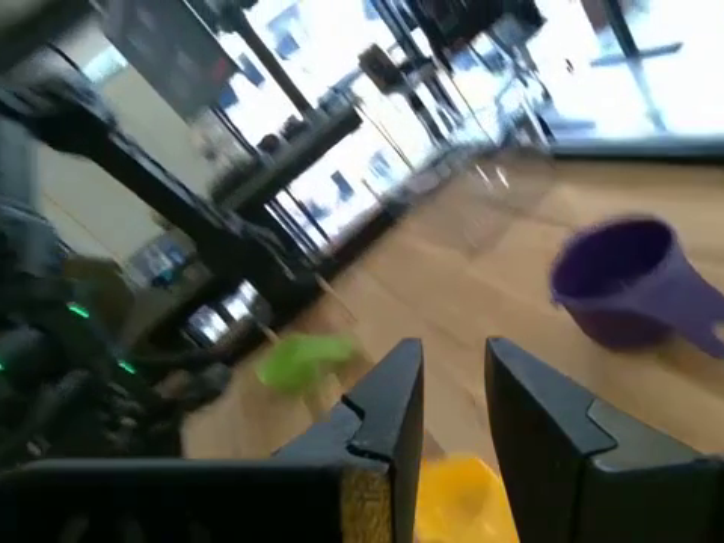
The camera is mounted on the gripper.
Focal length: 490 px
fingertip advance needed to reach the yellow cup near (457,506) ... 135 millimeters.
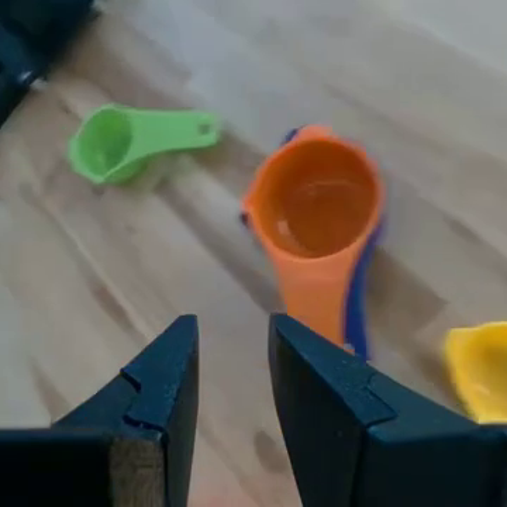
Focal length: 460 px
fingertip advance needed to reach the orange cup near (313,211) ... 217 millimeters.
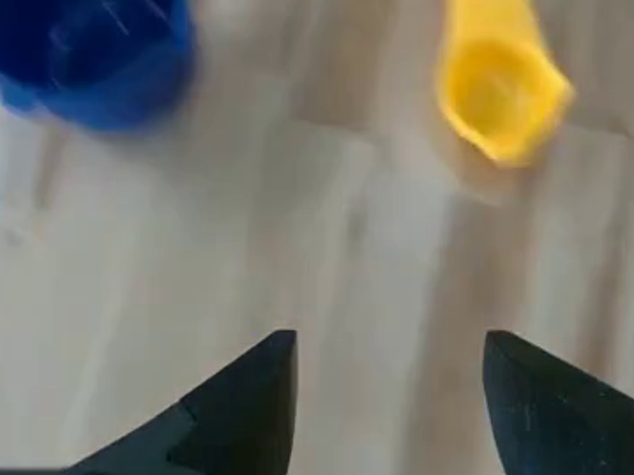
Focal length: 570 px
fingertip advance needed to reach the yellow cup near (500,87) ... 183 millimeters.
